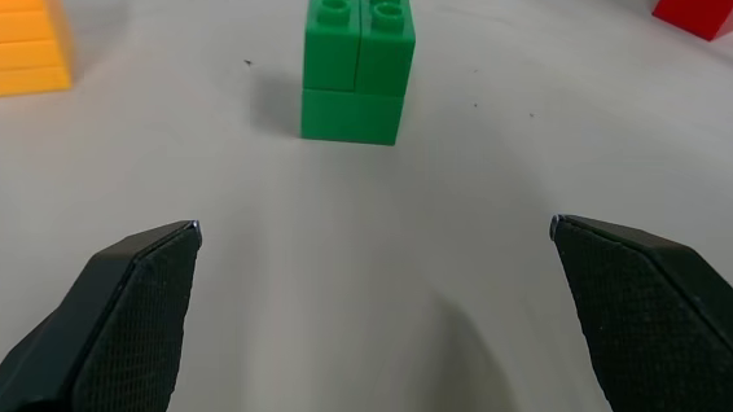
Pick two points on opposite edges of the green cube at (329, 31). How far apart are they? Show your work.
True span ≈ 1.5 cm
Endpoints: (305, 30), (359, 34)
Apparent span = sqrt((359 - 305)^2 + (34 - 30)^2) = 54 px
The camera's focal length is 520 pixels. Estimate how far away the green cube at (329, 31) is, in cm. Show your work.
Depth = focal length * true span / apparent span = 520 * 1.5 / 54 = 14.4 cm
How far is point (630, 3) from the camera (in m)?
0.271
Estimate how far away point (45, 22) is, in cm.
15.9
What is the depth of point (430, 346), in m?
0.121
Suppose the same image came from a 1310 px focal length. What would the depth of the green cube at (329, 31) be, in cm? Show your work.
Depth = focal length * true span / apparent span = 1310 * 1.5 / 54 = 36.4 cm
